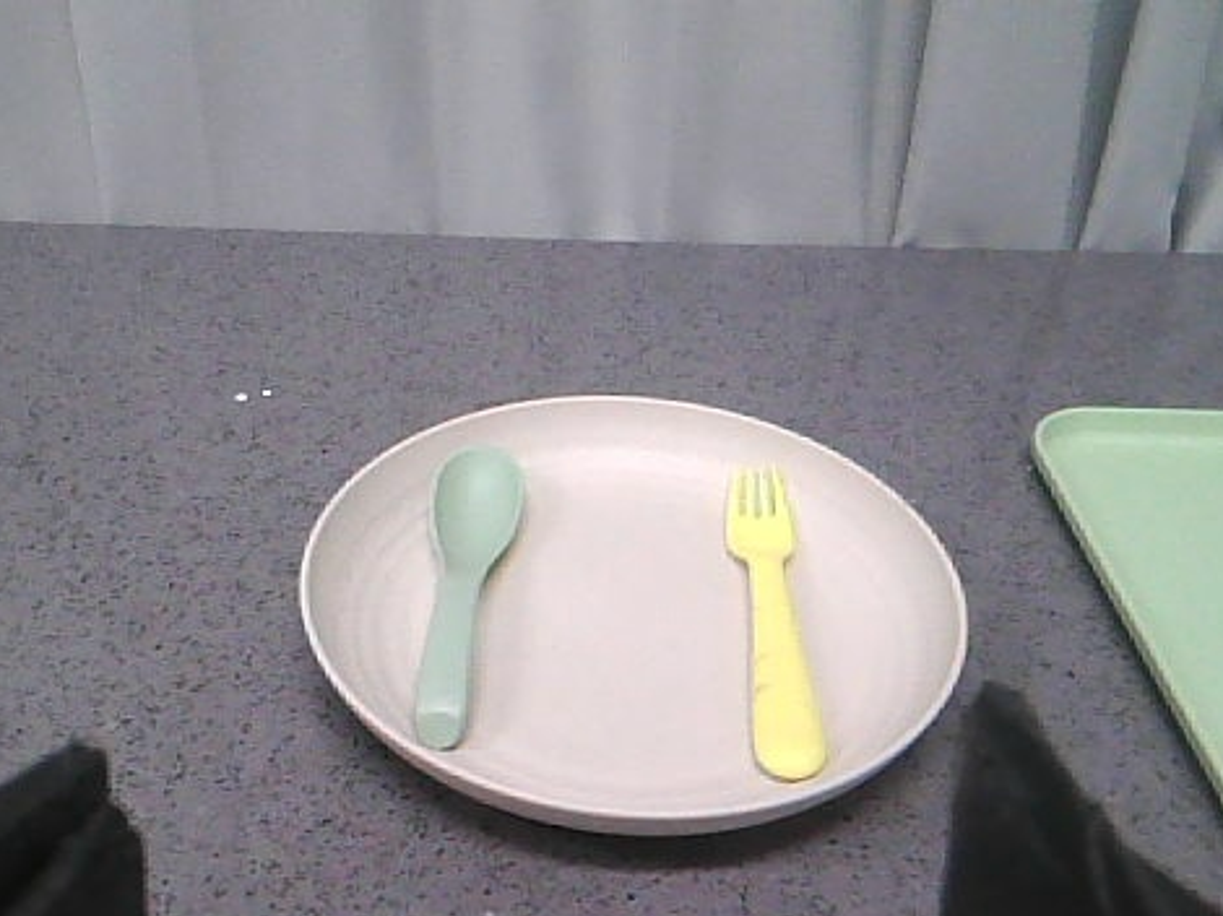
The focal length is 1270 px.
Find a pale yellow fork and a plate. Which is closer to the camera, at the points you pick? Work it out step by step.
Pale yellow fork: pixel (789, 740), depth ≈ 40.5 cm
Plate: pixel (610, 662), depth ≈ 44.7 cm
Comparison: 40.5 < 44.7
Closer to the camera: pale yellow fork
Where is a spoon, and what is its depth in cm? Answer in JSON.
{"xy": [477, 487], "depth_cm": 49.2}
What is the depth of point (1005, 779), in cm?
9.8
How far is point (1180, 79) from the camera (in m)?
0.692
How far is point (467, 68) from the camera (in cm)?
67.9
